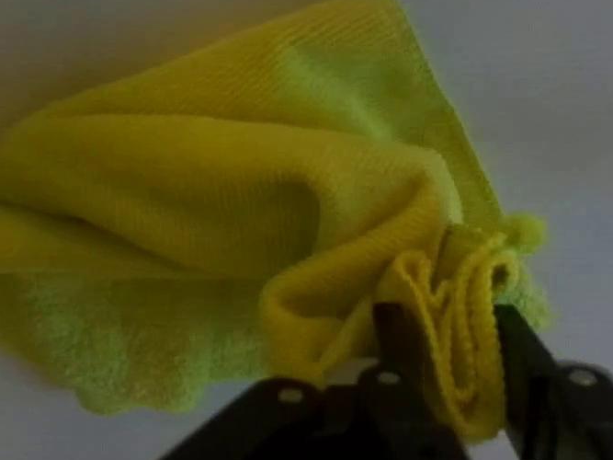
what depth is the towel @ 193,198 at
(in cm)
~18.1 cm
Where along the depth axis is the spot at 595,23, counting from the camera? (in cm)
~20.2 cm
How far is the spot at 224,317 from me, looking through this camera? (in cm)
~22.1 cm
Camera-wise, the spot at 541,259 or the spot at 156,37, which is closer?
the spot at 156,37
